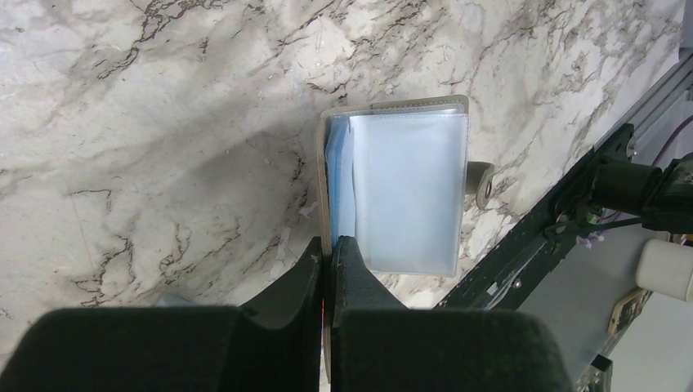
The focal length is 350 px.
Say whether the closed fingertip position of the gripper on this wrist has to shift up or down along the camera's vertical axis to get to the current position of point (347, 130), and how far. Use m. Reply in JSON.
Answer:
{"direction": "up", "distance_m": 0.051}

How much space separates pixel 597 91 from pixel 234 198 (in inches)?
17.25

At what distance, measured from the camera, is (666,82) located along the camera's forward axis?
530 millimetres

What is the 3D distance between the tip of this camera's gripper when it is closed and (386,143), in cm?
6.5

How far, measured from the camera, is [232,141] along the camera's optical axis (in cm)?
19.3

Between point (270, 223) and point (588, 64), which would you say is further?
point (588, 64)

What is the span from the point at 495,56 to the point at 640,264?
25.56 inches

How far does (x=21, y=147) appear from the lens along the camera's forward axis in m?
0.14

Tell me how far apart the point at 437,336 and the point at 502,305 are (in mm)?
442

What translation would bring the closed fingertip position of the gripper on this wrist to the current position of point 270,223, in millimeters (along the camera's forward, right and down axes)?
(71, -42, -4)

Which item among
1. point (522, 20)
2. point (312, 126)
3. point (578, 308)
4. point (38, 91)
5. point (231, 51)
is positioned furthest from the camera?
point (578, 308)

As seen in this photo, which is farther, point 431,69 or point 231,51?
point 431,69

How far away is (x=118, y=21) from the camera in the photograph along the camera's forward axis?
0.15m

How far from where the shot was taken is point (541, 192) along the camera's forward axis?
0.41m

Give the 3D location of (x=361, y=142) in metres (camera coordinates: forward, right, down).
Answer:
(0.184, 0.006, -0.030)

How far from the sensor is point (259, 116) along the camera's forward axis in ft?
0.65

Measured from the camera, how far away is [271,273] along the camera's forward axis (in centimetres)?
23.1

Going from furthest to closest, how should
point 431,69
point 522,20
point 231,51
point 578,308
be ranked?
point 578,308 > point 522,20 > point 431,69 > point 231,51

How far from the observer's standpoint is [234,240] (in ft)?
0.69

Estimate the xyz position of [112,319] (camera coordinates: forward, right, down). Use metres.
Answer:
(0.033, -0.022, 0.011)

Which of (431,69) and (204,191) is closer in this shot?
(204,191)

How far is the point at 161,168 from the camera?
0.18m

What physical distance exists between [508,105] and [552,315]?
364mm

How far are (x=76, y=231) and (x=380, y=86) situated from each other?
0.19 metres

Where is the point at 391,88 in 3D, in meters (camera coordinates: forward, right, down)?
(0.244, 0.029, -0.077)

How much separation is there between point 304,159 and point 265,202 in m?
0.04

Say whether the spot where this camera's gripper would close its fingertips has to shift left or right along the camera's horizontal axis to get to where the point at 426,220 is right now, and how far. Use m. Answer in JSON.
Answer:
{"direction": "right", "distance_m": 0.050}
